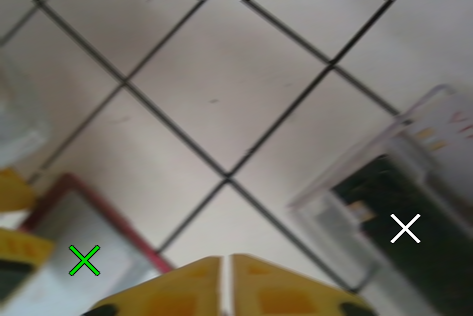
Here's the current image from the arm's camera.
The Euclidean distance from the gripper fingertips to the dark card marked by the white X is 4 inches.
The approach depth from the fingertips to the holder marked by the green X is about 3 inches.
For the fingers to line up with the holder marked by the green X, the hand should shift 3 inches left.
